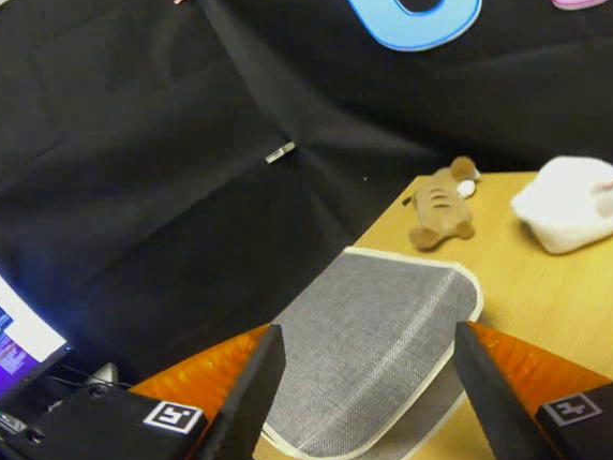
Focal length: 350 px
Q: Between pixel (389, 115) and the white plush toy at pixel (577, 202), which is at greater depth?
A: Pixel (389, 115)
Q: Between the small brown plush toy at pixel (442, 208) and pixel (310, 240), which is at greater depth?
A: Pixel (310, 240)
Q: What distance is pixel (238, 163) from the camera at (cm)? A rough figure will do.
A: 106 cm
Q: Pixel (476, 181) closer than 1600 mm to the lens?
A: Yes
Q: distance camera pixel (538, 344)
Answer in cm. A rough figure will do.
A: 33 cm
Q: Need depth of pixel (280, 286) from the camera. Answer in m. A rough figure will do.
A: 1.12 m
